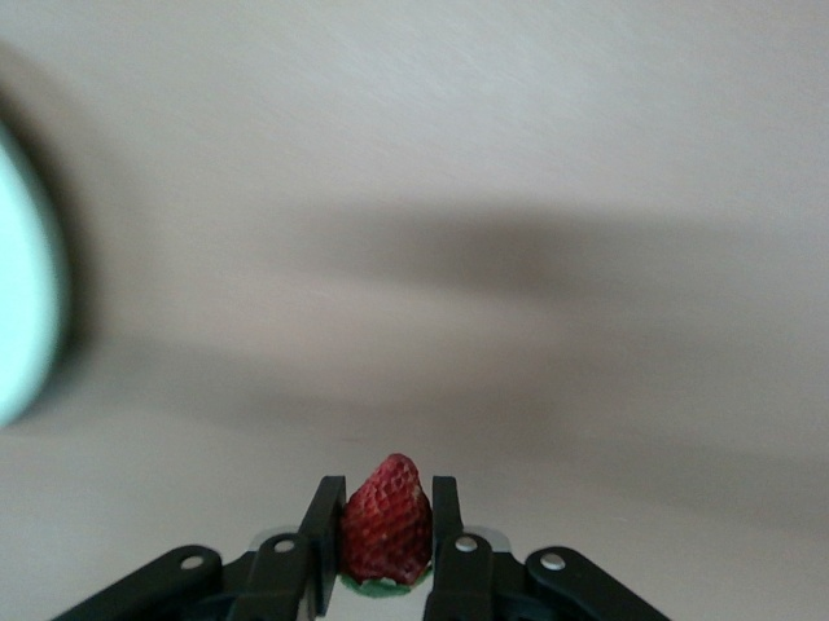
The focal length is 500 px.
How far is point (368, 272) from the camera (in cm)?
21.1
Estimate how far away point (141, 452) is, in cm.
25.9
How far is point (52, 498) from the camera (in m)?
0.279
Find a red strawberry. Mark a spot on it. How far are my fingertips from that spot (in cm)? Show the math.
Where the fingertips would meet: at (386, 505), depth: about 16.4 cm
Red strawberry: at (385, 533), depth: about 13.4 cm
Forward = object depth - fingertip depth = 13.4 - 16.4 = -3.0 cm
Right of the fingertips: about 0.1 cm
Down from the fingertips: about -0.4 cm
Straight-line distance = sqrt(forward^2 + right^2 + down^2) = sqrt((-3.0)^2 + 0.1^2 + (-0.4)^2) = 3.0 cm
